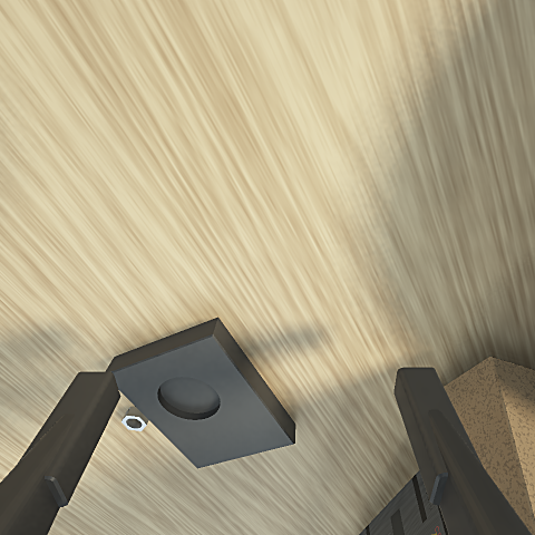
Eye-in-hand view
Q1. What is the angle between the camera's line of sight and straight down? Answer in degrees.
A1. 31 deg

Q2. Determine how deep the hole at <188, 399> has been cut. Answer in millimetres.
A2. 3 mm

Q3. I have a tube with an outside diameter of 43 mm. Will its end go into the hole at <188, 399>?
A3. no

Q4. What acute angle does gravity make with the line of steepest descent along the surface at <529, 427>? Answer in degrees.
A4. 17 deg

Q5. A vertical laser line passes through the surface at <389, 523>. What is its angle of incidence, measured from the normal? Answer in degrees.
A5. 90 deg

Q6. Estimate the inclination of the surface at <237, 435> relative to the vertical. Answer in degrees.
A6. 90 deg

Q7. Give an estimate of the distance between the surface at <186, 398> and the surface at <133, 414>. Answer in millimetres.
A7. 30 mm

